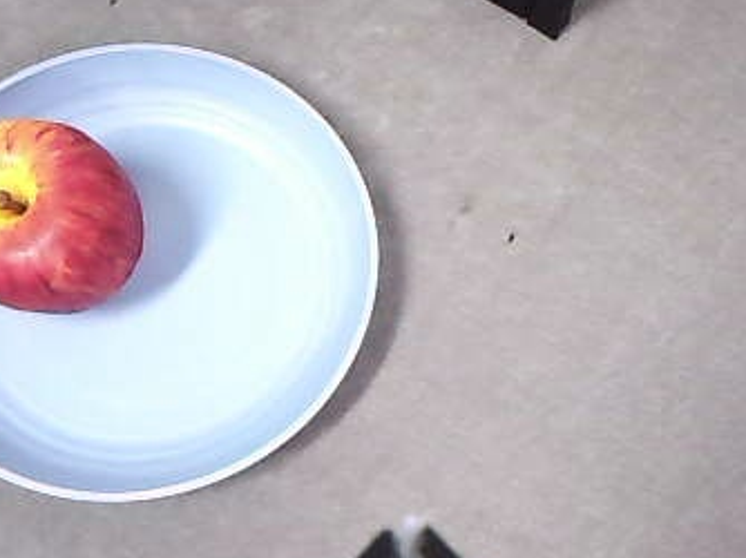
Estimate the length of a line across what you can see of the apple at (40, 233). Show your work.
True size ≈ 7.0 cm
Edges: (40, 121), (40, 311)
Size in pixels = 311 − 121 = 190 px
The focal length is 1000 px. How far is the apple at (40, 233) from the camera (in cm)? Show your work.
Distance from the camera = focal length × true size / size in pixels = 1000 × 7.0 / 190 = 36.8 cm
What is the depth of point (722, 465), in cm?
41.9
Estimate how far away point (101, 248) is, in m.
0.374
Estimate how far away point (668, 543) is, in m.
0.409
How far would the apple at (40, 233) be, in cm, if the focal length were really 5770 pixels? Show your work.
Distance from the camera = focal length × true size / size in pixels = 5770 × 7.0 / 190 = 212.6 cm
